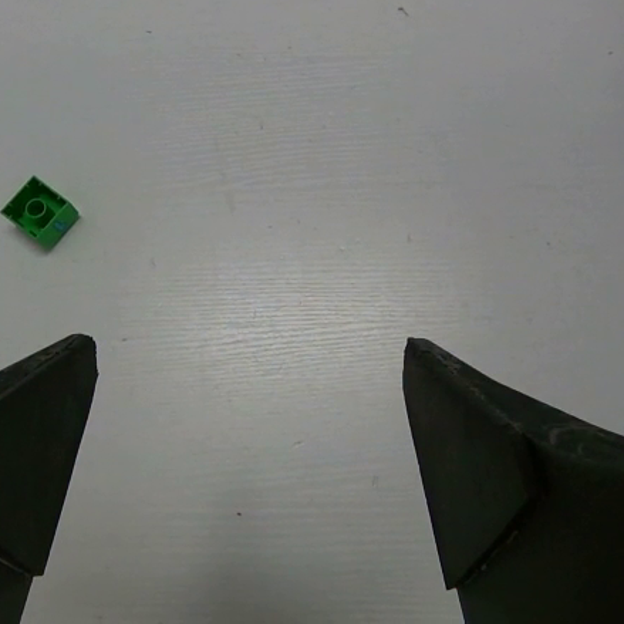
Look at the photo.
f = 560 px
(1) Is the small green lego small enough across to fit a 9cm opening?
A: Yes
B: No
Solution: A
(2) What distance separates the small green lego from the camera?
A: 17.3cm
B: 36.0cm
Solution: B
